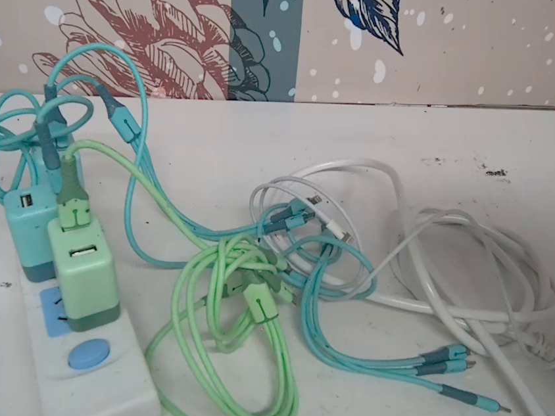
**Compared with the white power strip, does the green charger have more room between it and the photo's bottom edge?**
yes

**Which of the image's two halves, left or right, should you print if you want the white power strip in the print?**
left

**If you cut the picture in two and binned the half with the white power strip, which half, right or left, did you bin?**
left

